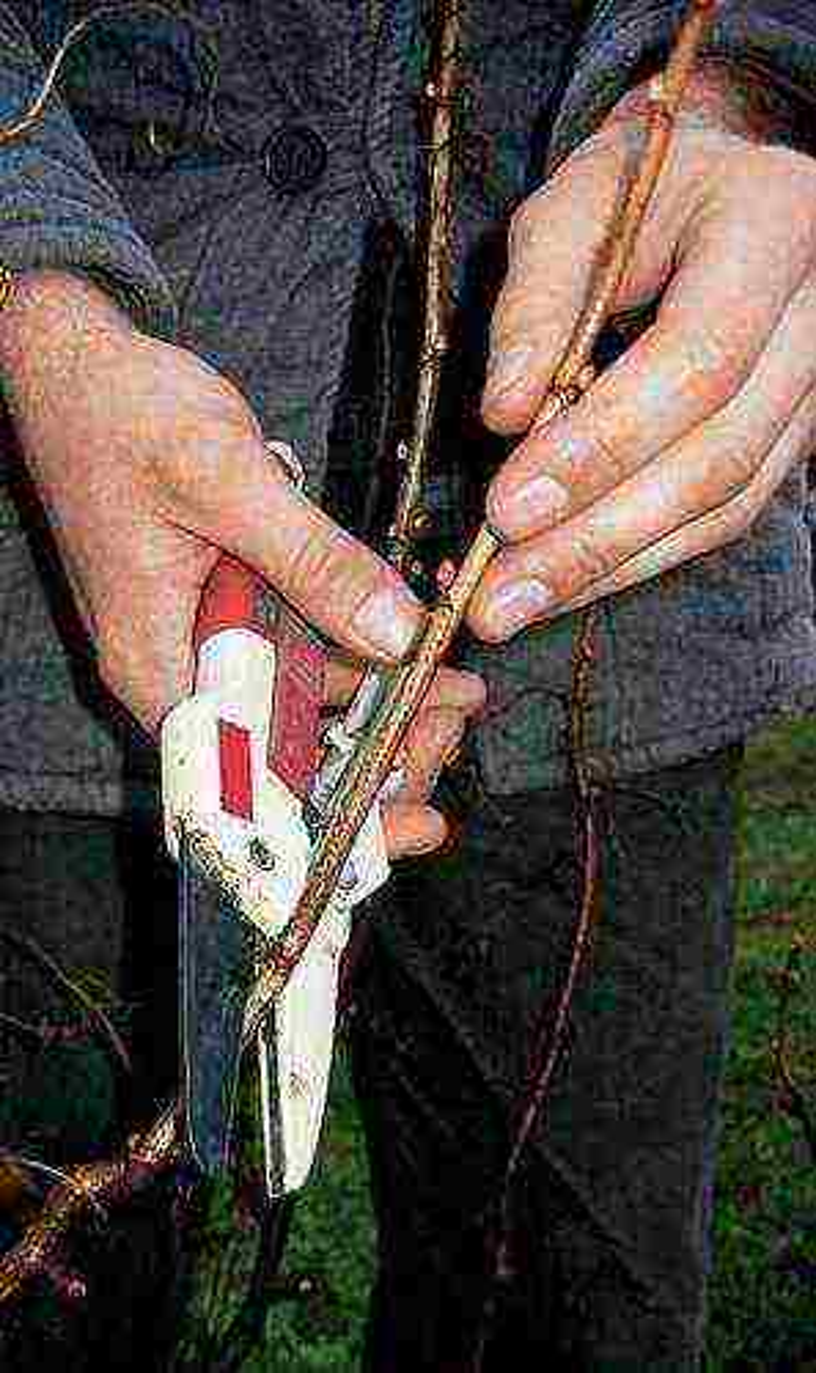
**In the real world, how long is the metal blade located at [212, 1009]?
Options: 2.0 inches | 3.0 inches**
3.0 inches

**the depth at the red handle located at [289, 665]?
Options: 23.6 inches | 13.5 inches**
23.6 inches

